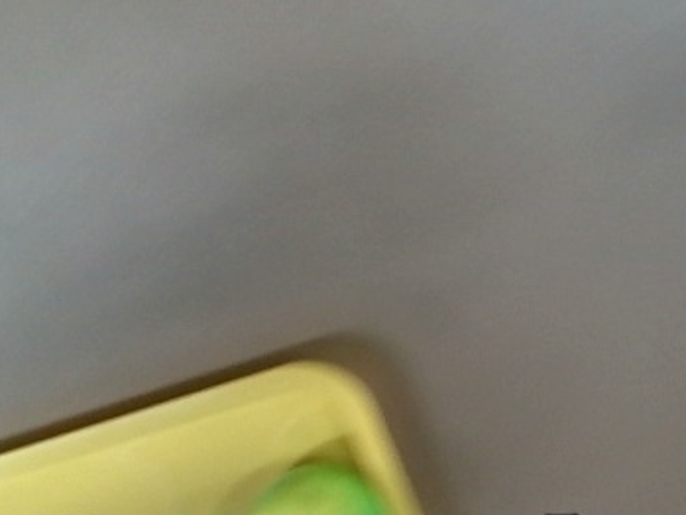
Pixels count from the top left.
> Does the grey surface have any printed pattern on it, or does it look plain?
It looks plain, with only soft, blurry shading across it.
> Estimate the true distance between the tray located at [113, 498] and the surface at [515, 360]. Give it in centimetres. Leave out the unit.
25.1
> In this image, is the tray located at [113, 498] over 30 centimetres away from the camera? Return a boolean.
True
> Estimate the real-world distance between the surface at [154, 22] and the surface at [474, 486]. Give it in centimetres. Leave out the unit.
30.6
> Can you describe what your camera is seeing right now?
I see a blurry view of a plain grey surface, with the rounded corner of a yellow tray at the lower left and a bright green rounded object partly visible inside it.
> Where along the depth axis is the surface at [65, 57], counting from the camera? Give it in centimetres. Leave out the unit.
39.0
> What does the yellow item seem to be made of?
Probably plastic
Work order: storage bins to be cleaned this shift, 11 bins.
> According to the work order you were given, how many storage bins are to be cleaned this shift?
The work order says 11 bins are to be cleaned.
